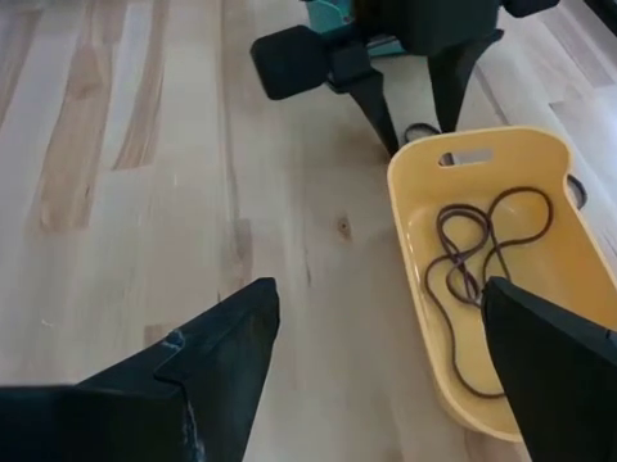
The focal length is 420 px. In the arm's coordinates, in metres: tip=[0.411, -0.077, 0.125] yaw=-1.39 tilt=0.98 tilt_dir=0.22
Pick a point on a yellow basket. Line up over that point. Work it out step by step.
Yellow basket: pixel (557, 265)
Spot straight below the gripper: (382, 409)
Offset right in the picture ≈ 0.103 m
Offset up in the picture ≈ 0.074 m
Picture right, in the arm's axes = (cos(yaw), sin(yaw)) = (cos(-1.39), sin(-1.39)) = (0.180, -0.984)
Picture up, in the arm's axes = (-sin(yaw), cos(yaw)) = (0.984, 0.180)
Move = offset right * picture right + offset up * picture up = 0.103 * (0.180, -0.984) + 0.074 * (0.984, 0.180) = (0.091, -0.088) m
Target = tip + move = (0.411, -0.077) + (0.091, -0.088) = (0.502, -0.165) m
Distance to move = sqrt(0.091^2 + (-0.088)^2) = 0.127 m
Already lined up (within 0.02 m)? 0.127 >= 0.02, so no
